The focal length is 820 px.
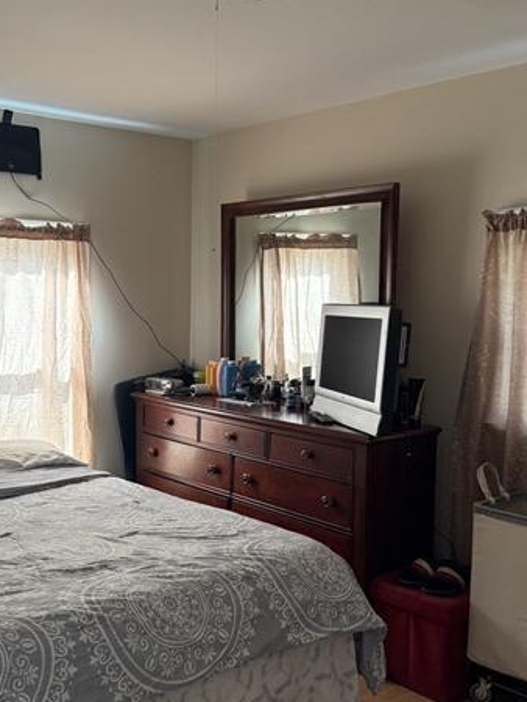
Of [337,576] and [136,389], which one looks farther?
[136,389]

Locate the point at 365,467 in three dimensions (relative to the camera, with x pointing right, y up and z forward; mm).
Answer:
(410, -470, 3341)

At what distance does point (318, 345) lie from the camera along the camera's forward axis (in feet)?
13.3

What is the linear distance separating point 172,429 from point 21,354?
888mm

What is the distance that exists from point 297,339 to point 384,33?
1.64 m

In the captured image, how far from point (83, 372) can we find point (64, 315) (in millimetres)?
324

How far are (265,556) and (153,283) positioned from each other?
2573 millimetres

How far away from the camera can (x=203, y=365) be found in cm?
500

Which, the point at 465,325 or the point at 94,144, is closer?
the point at 465,325

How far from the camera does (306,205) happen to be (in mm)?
4147

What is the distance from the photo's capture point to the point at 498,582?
3.08 m

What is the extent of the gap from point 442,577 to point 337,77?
2.20m

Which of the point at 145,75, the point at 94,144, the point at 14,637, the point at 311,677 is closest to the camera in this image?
the point at 14,637

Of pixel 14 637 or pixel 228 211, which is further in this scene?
pixel 228 211

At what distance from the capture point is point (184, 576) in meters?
2.42

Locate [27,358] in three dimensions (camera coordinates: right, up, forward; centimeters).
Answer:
(-124, -4, 424)

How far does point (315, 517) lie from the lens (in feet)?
11.7

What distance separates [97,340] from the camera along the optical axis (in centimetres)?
460

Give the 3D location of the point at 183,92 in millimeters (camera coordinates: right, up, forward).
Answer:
(-387, 1233, 3927)

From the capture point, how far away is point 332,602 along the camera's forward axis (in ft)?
8.68

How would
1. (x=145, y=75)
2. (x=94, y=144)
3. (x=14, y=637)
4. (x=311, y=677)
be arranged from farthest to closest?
1. (x=94, y=144)
2. (x=145, y=75)
3. (x=311, y=677)
4. (x=14, y=637)

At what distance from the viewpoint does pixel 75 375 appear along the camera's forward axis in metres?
4.43

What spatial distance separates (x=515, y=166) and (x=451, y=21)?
0.75 m
